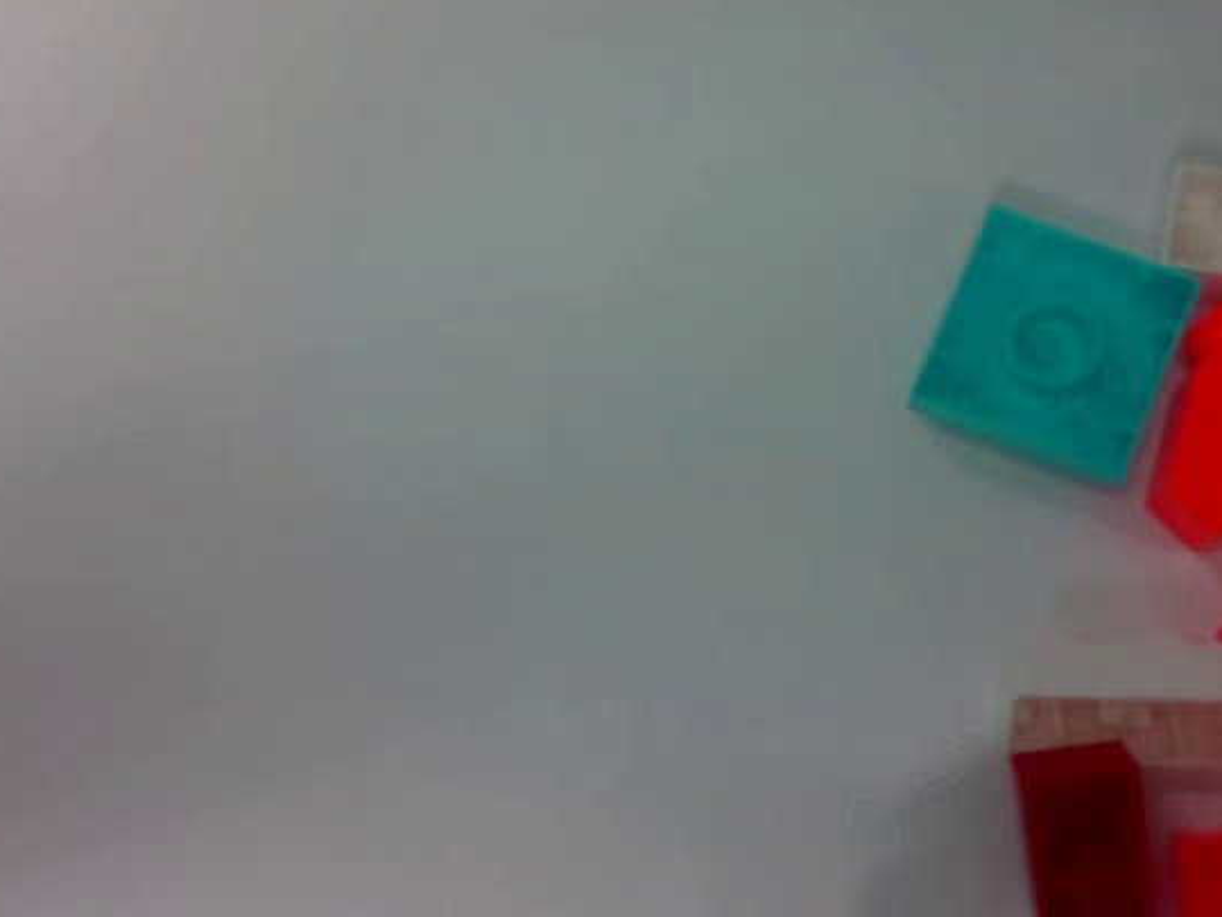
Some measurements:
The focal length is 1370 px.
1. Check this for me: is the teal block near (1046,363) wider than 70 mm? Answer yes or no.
no
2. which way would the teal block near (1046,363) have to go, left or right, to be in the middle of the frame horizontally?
left
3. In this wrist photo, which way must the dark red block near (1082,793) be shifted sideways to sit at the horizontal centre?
left
